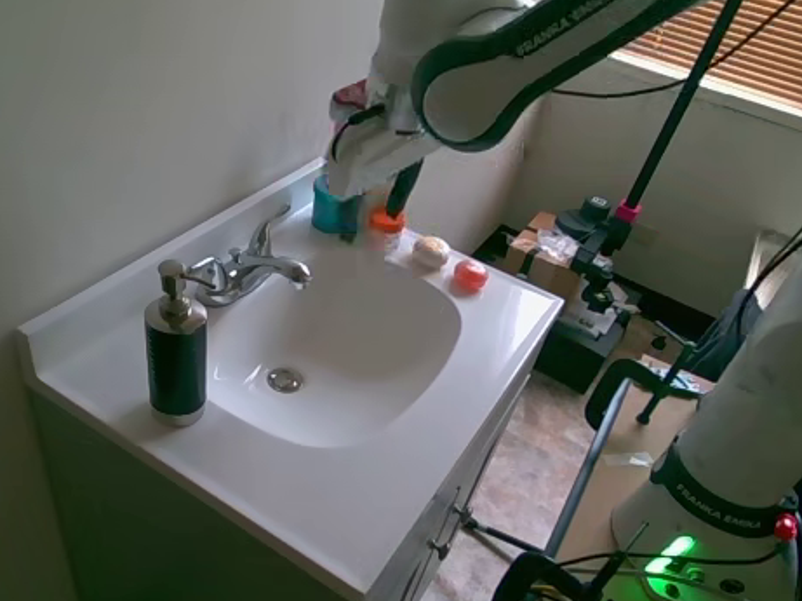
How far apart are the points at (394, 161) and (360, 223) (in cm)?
8.7
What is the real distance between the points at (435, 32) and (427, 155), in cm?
19.3
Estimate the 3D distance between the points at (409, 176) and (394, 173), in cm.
6.6
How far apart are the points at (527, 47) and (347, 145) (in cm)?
21.9
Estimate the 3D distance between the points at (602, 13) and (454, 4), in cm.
16.4
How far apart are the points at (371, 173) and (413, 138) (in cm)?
5.9
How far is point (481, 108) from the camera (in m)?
0.582
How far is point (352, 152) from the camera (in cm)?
71.8
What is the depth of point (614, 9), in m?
0.509
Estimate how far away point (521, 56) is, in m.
0.552
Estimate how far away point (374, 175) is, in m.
0.765
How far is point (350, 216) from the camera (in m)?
0.825
